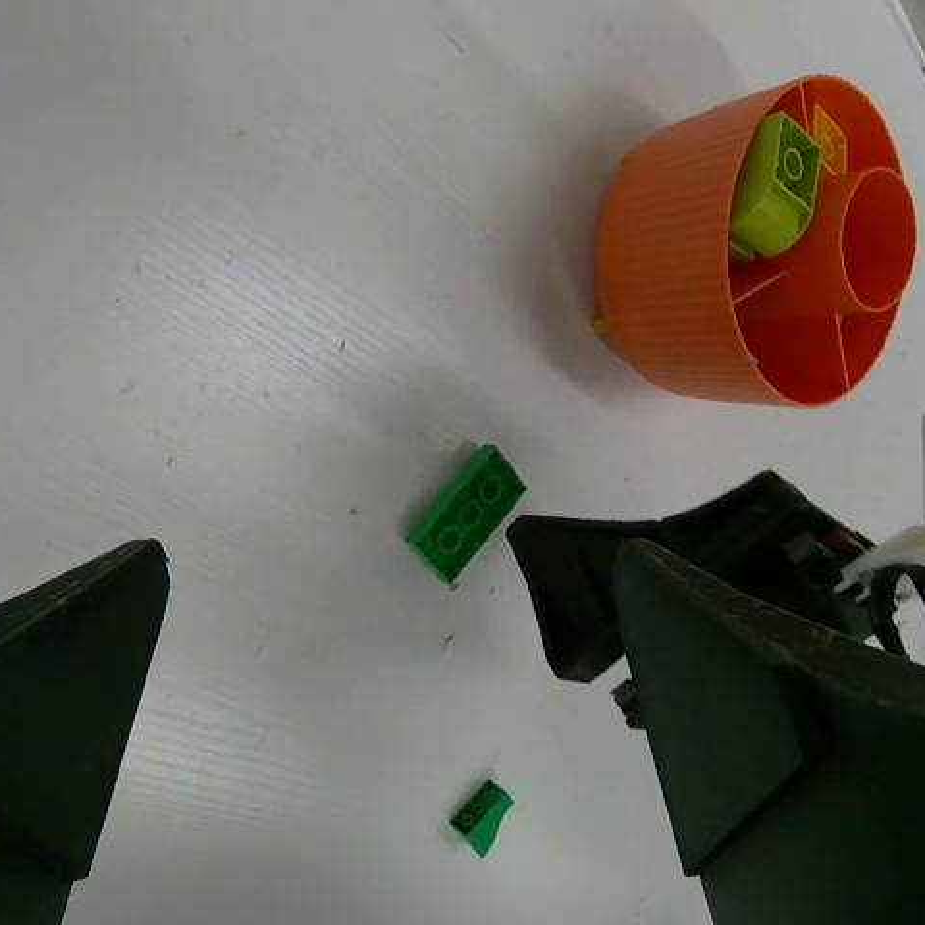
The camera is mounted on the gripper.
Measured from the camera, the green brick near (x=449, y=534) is 0.366 metres away.
